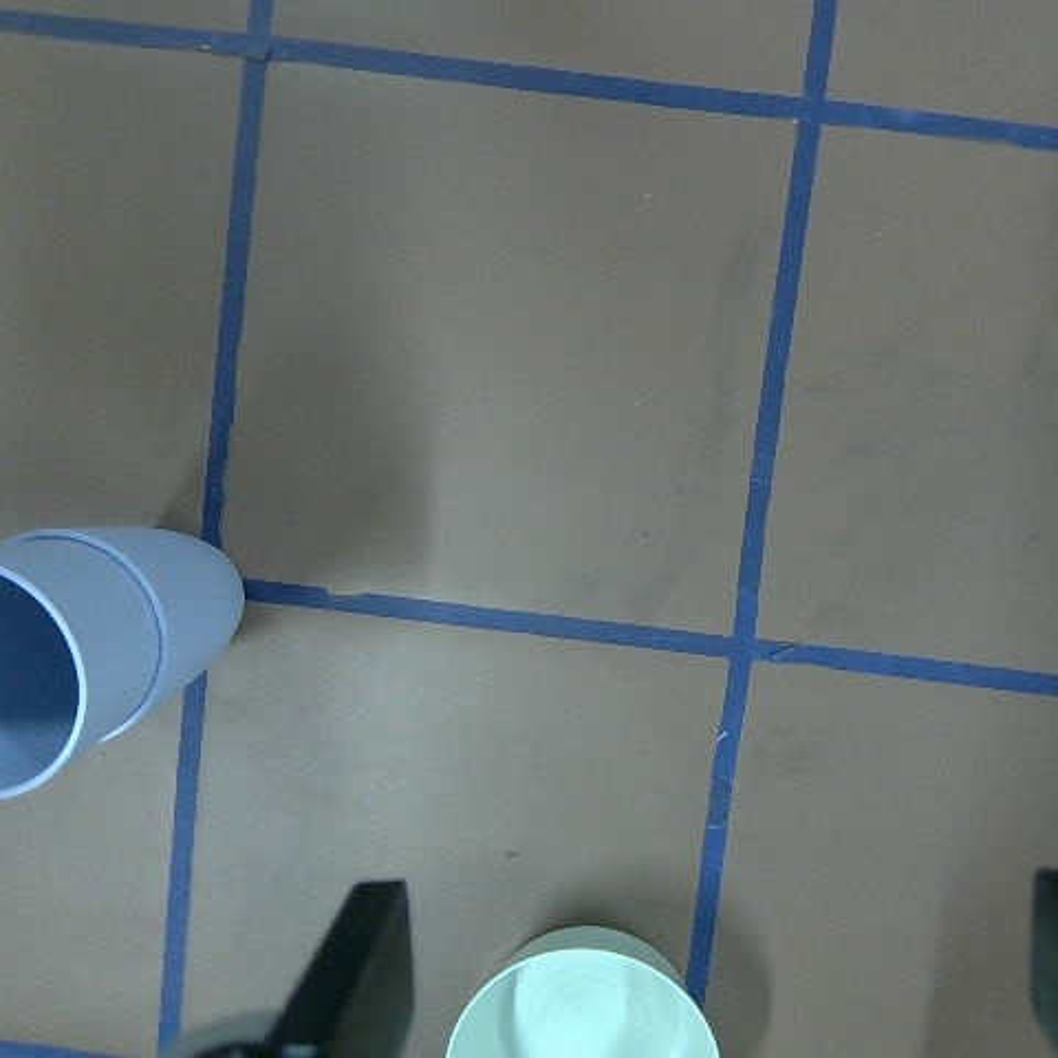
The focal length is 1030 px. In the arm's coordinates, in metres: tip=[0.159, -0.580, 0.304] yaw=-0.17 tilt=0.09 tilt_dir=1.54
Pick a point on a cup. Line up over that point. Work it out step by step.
Cup: at (58, 594)
Where the gripper would land: (677, 639)
Error right in the picture ≈ -0.192 m
Error up in the picture ≈ 0.039 m
Picture right, in the arm's axes = (cos(yaw), sin(yaw)) = (cos(-0.17), sin(-0.17)) = (0.986, -0.169)
Picture up, in the arm's axes = (-sin(yaw), cos(yaw)) = (0.169, 0.986)
Move = error right · picture right + error up · picture up = -0.192 · (0.986, -0.169) + 0.039 · (0.169, 0.986) = (-0.183, 0.071) m
New position = tip + move = (0.159, -0.580) + (-0.183, 0.071) = (-0.024, -0.509) m
Distance to move = √((-0.183)² + 0.071²) = 0.196 m
Lined up before moving (within 0.02 m)? 0.196 ≥ 0.02, so no
